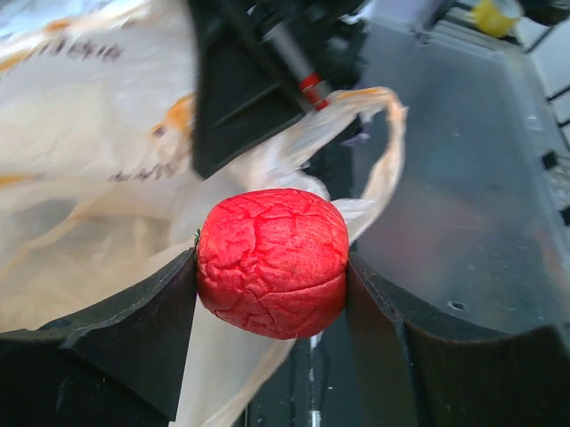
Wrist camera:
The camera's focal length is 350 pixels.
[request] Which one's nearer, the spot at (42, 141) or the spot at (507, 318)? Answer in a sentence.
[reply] The spot at (42, 141) is in front.
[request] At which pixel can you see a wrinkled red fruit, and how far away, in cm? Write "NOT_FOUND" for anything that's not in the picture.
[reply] (272, 257), 12.3 centimeters
